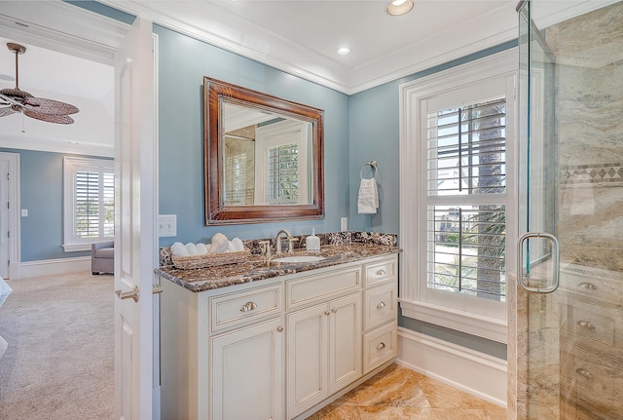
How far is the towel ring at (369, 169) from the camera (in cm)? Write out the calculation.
Opposite edges: (369, 161), (369, 178)
True size ≈ 14.6 cm
Apparent size = 178 - 161 = 17 px
Focal length ≈ 320 px
Depth = focal length × true size / apparent size = 320 × 14.6 / 17 = 274.8 cm
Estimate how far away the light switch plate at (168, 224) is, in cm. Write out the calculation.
Opposite edges: (167, 214), (167, 237)
True size ≈ 13.3 cm
Apparent size = 237 - 214 = 23 px
Depth = focal length × true size / apparent size = 320 × 13.3 / 23 = 185.0 cm
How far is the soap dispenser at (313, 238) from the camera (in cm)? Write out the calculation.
Opposite edges: (313, 228), (312, 251)
True size ≈ 18.4 cm
Apparent size = √((313 - 312)² + (251 - 228)²) = 23 px
Depth = focal length × true size / apparent size = 320 × 18.4 / 23 = 256.0 cm
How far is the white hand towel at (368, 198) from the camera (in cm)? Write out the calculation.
Opposite edges: (368, 178), (368, 214)
True size ≈ 30.1 cm
Apparent size = 214 - 178 = 36 px
Depth = focal length × true size / apparent size = 320 × 30.1 / 36 = 267.6 cm
